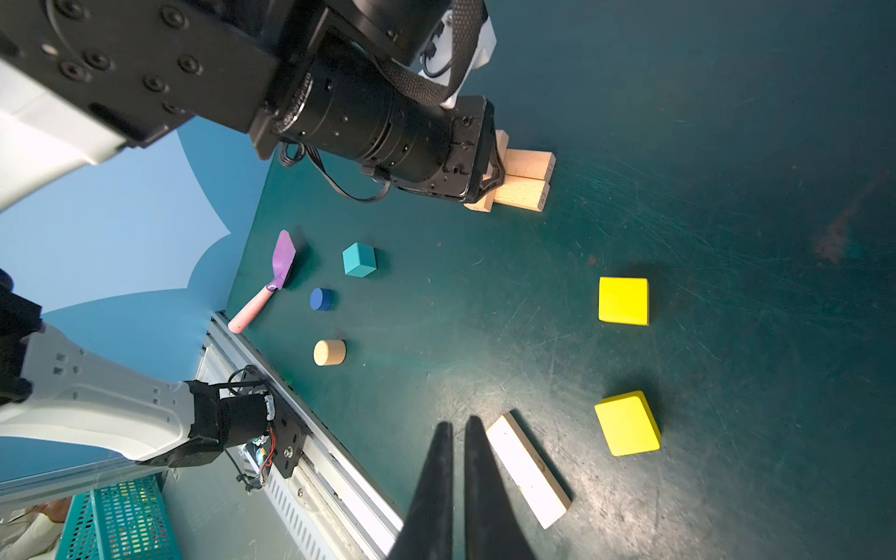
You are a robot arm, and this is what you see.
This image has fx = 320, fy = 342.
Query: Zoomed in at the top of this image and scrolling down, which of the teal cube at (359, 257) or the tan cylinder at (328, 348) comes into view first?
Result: the teal cube
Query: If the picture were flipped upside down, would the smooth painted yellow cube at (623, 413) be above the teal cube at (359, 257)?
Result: yes
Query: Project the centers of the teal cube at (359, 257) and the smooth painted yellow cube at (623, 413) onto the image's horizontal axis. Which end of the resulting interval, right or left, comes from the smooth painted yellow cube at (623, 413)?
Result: right
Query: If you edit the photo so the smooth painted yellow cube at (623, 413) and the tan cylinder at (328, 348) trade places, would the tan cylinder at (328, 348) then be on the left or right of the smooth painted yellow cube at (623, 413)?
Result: right
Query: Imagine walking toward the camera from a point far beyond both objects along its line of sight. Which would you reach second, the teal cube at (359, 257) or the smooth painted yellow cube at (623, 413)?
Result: the smooth painted yellow cube
